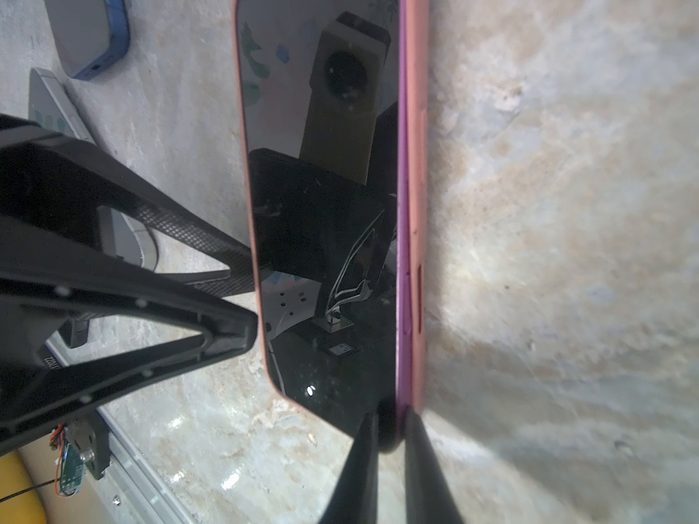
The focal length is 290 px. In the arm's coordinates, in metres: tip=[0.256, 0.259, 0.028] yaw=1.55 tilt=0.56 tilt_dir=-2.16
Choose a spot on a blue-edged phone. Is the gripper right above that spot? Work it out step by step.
Blue-edged phone: at (88, 24)
Spot straight below the gripper: (390, 427)
Offset right in the picture ~ -0.177 m
Offset up in the picture ~ 0.154 m
Picture right, in the arm's axes = (cos(yaw), sin(yaw)) = (cos(1.55), sin(1.55)) = (0.021, 1.000)
Picture up, in the arm's axes = (-sin(yaw), cos(yaw)) = (-1.000, 0.021)
Move = offset right * picture right + offset up * picture up = -0.177 * (0.021, 1.000) + 0.154 * (-1.000, 0.021) = (-0.158, -0.174) m
Goal = tip + move = (0.256, 0.259) + (-0.158, -0.174) = (0.098, 0.085) m
Length of the move = sqrt((-0.158)**2 + (-0.174)**2) = 0.235 m
Lined up (within 0.02 m)? 0.235 >= 0.02, so no
